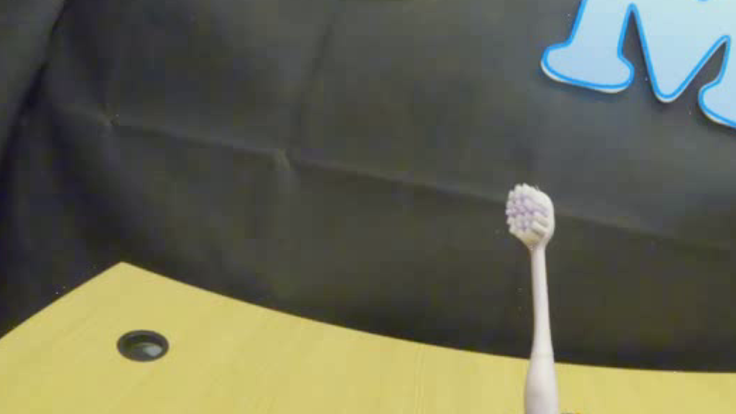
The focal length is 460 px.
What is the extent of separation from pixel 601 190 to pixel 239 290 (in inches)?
20.46

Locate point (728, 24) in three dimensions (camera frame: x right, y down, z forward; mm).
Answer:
(462, -299, 416)

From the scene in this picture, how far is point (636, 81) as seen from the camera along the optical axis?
0.471 m

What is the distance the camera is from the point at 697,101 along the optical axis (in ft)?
1.493

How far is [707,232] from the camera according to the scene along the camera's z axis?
479 millimetres

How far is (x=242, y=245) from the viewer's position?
0.612 meters

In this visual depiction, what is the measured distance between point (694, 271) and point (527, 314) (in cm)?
25.1

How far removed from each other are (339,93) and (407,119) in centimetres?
9.6

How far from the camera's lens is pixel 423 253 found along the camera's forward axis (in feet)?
1.847

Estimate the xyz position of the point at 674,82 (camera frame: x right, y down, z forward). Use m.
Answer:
(0.377, -0.189, 0.453)

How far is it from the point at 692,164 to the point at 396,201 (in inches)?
15.65

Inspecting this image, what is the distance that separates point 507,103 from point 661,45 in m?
0.226

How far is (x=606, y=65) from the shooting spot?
476mm

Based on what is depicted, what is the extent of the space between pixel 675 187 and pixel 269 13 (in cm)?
61.6

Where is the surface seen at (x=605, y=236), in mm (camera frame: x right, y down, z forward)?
(298, 44, 509)

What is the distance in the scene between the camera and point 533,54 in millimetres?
498

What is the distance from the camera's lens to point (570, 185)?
510 mm

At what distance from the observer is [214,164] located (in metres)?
0.606
